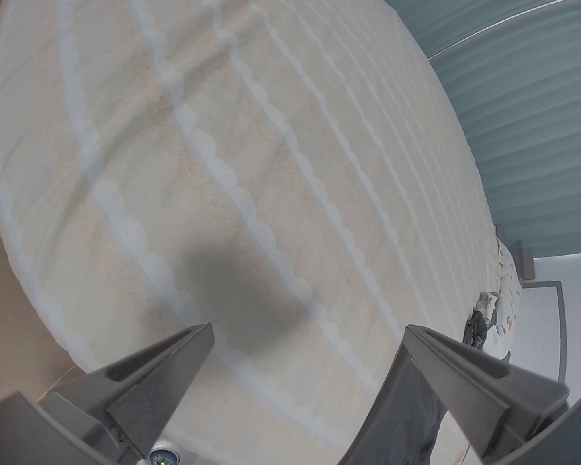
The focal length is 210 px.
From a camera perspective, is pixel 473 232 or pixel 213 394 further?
pixel 473 232

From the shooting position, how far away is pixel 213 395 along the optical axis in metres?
0.12

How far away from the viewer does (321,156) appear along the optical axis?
8.21 inches

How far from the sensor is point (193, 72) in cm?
14.1

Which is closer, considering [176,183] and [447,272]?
[176,183]

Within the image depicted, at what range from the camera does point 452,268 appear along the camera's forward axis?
388 mm

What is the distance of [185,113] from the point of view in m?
0.14

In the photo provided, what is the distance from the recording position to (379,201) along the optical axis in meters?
0.26

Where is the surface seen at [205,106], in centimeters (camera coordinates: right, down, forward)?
(-7.1, -10.1, 14.9)

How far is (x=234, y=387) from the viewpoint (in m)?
0.13

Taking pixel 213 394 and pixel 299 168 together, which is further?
pixel 299 168

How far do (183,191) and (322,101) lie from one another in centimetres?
19.1

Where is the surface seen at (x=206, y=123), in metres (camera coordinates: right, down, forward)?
(-0.067, -0.085, 0.148)

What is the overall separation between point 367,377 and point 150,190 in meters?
0.28

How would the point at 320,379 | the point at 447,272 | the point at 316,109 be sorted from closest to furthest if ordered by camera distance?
the point at 320,379
the point at 316,109
the point at 447,272

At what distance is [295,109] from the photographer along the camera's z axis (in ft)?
0.65

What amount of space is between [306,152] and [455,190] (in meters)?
0.54

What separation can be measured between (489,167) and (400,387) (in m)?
1.61

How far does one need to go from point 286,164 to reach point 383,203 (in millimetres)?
150

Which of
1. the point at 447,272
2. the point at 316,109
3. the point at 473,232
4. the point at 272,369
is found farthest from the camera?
the point at 473,232

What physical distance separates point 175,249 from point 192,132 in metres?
0.09

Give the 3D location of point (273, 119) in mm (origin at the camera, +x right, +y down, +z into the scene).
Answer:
(-17, -106, 182)

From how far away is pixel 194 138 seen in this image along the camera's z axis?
0.14 metres
